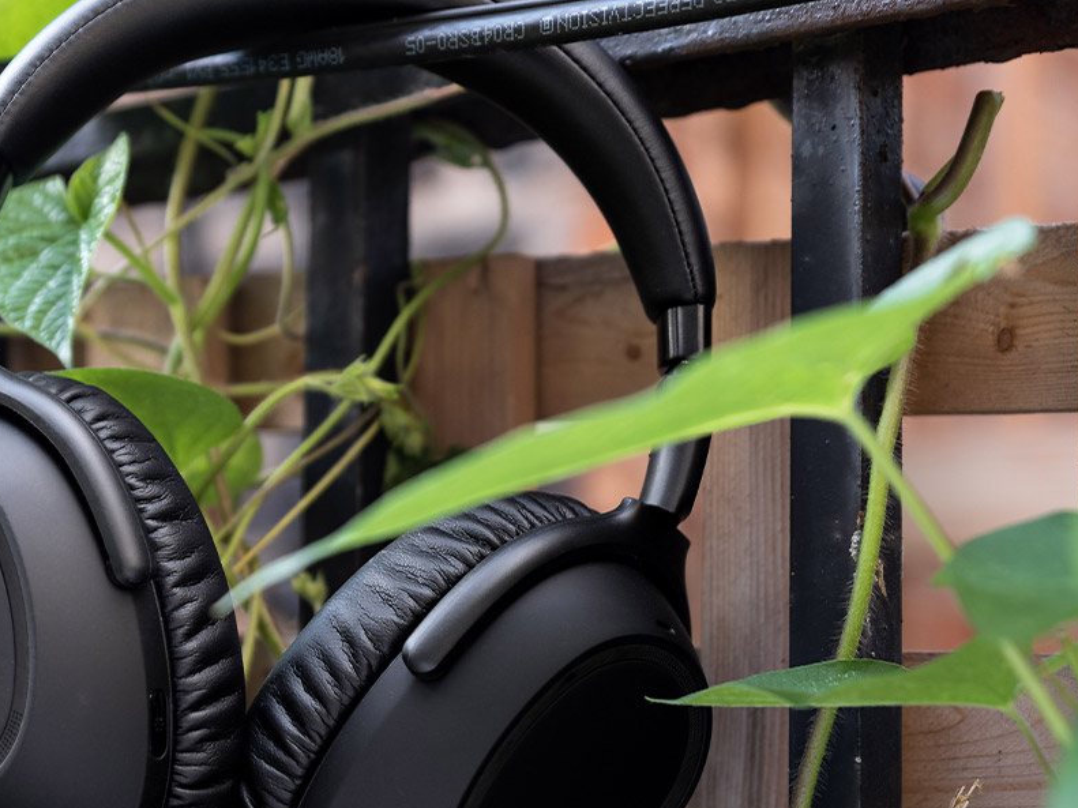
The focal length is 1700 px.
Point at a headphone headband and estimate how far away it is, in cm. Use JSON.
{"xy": [301, 3], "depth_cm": 34.5}
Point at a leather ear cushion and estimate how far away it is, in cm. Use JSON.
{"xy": [191, 673], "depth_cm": 30.1}
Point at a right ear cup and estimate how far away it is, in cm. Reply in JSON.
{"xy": [27, 650], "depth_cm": 29.3}
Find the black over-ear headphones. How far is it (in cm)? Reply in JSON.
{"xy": [115, 570], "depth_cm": 29.7}
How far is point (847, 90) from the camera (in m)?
0.356
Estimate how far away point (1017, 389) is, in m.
0.391
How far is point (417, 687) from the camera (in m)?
0.298
